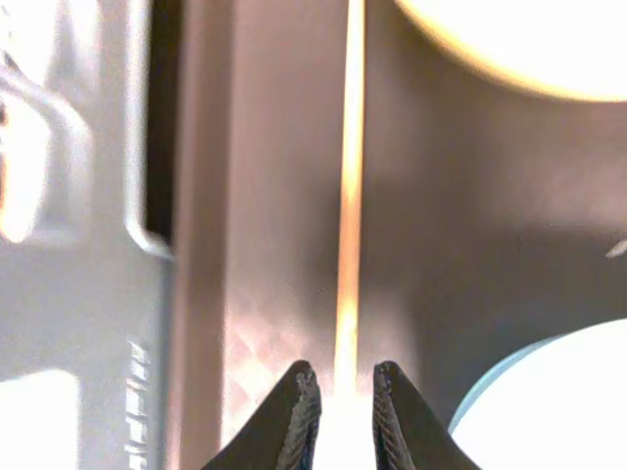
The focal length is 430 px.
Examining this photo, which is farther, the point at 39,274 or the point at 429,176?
the point at 429,176

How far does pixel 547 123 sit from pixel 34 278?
6.78 inches

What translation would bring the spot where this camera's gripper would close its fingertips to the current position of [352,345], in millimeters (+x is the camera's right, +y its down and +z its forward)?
(10, 7, 63)

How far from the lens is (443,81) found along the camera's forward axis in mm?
163

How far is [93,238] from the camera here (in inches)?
4.93

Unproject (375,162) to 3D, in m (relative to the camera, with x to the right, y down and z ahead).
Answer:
(0.024, -0.028, 0.164)

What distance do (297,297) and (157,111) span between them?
9.5 cm

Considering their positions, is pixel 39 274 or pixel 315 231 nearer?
pixel 39 274

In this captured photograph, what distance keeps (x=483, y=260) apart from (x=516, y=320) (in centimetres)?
2.5

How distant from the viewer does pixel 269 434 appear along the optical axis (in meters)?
0.067

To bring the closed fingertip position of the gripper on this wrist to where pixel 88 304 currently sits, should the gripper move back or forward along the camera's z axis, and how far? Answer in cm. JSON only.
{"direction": "forward", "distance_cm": 2.7}

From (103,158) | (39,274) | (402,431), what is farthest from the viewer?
(103,158)

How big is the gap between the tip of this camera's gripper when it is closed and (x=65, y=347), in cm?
7.2

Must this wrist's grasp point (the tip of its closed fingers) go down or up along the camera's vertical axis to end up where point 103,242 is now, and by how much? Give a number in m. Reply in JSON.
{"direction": "up", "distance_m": 0.032}

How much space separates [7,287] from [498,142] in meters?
0.158

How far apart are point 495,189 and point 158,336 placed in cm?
13.5

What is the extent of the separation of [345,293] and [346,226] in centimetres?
2.5

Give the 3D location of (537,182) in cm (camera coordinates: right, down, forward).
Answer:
(8.4, -2.0, 15.4)

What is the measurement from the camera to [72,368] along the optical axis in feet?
0.380

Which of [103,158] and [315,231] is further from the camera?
[315,231]

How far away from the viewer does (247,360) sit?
0.163 m

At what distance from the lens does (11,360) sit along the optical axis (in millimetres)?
99

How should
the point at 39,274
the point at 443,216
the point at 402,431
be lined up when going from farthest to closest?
the point at 443,216 > the point at 39,274 > the point at 402,431

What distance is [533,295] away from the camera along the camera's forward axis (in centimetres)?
15.0

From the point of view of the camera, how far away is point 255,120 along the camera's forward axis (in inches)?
6.77

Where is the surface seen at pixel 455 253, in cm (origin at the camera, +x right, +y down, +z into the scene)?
(5.3, 0.7, 15.6)

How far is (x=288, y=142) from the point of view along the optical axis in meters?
0.169
